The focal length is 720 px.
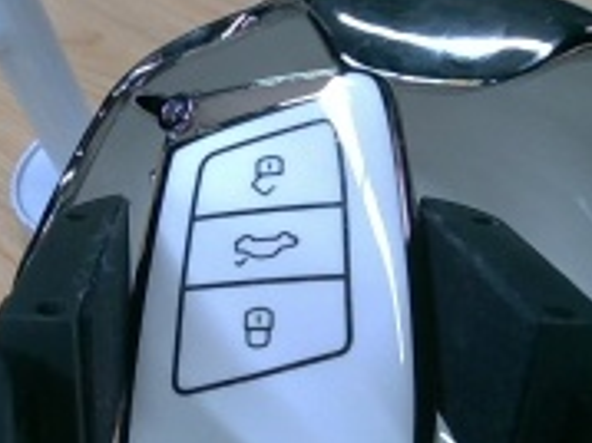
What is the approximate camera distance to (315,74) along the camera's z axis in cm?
12.6

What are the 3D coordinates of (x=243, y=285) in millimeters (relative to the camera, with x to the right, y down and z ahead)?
(-8, 9, 102)

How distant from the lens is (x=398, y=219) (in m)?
0.10

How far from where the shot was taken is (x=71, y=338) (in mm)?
72

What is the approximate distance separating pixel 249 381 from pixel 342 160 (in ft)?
0.13

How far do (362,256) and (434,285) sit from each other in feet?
0.04

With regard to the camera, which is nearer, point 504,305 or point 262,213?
point 504,305

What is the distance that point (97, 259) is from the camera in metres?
0.09

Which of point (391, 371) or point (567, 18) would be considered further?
point (567, 18)

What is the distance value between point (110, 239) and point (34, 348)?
25 millimetres

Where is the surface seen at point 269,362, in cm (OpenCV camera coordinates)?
(-0.4, 1.8, 9.4)

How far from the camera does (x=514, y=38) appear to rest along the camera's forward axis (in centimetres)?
11.2

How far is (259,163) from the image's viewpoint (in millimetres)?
120

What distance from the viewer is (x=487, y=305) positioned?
86mm

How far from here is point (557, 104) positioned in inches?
5.05

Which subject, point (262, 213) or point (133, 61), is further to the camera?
point (133, 61)

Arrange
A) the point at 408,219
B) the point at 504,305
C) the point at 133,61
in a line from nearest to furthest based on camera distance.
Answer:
1. the point at 504,305
2. the point at 408,219
3. the point at 133,61

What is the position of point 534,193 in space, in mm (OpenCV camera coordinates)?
(46, -5, 146)

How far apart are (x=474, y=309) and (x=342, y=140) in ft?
0.13

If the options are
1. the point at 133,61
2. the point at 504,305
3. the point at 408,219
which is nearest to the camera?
the point at 504,305

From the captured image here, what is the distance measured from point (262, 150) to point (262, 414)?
0.05m

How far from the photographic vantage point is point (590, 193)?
138 millimetres

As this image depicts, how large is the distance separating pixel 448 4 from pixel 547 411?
0.217 ft
